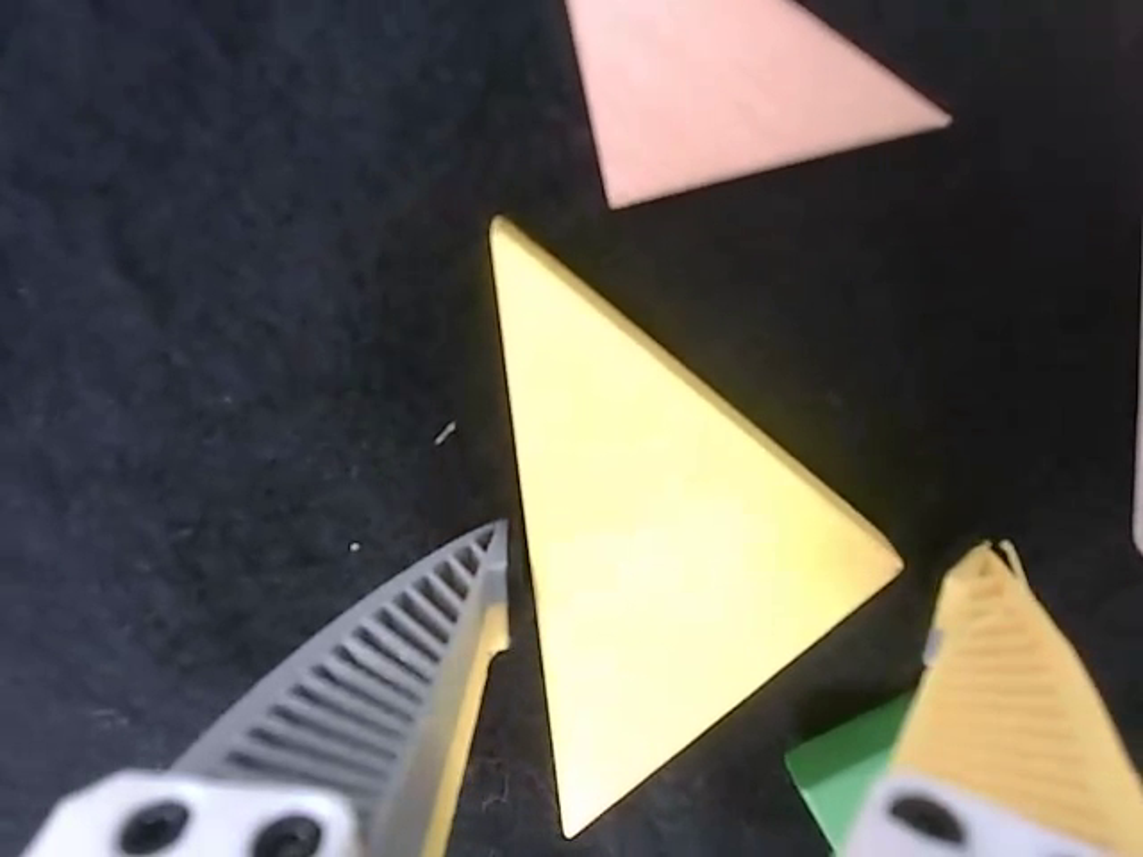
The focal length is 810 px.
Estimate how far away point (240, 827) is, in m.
0.07
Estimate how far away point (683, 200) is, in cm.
8.7
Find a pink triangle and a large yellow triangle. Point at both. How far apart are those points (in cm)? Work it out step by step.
Pink triangle: pixel (733, 81), depth ≈ 8.2 cm
Large yellow triangle: pixel (661, 538), depth ≈ 10.4 cm
Gap across the image ≈ 4.9 cm
Depth gap = 10.4 - 8.2 = 2.2 cm
Distance = √(gap across the image² + depth gap²) = √(4.9² + 2.2²) = 5.4 cm
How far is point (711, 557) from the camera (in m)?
0.10
